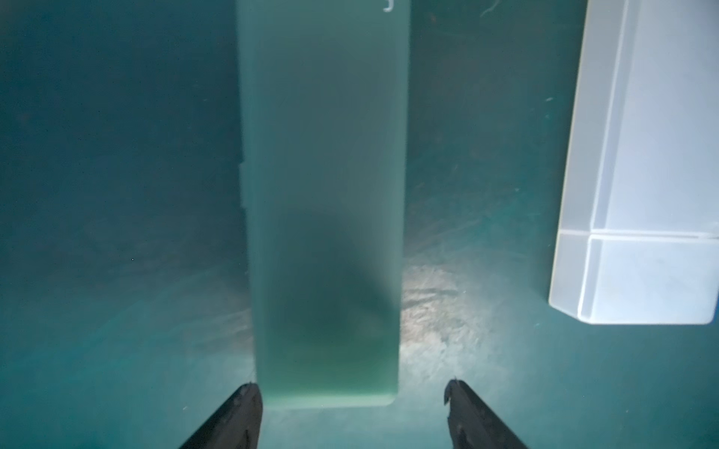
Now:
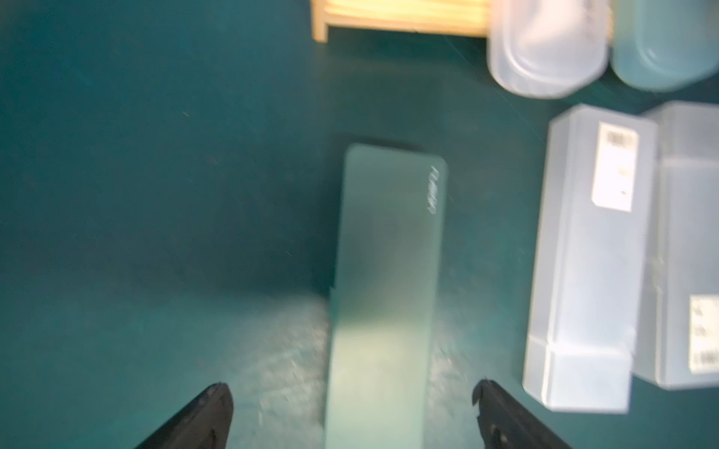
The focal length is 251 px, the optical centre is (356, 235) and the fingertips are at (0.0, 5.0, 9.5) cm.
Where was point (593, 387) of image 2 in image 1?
[659, 293]
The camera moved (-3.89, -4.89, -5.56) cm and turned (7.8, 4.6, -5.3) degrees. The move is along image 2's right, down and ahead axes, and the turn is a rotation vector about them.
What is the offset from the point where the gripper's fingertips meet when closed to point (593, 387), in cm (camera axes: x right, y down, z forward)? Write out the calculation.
In image 1: (659, 293)
Lens distortion: small, but non-square pixels can throw off triangulation
Depth by eye ≈ 19.2 cm
Right of the camera ≈ 18.2 cm
Down from the camera ≈ 10.9 cm
From the fingertips = (right, down, depth) - fingertips = (18.2, 10.9, 19.2) - (0.0, 5.0, 9.5) = (18.2, 5.9, 9.7) cm
Is that point where the fingertips would close? no
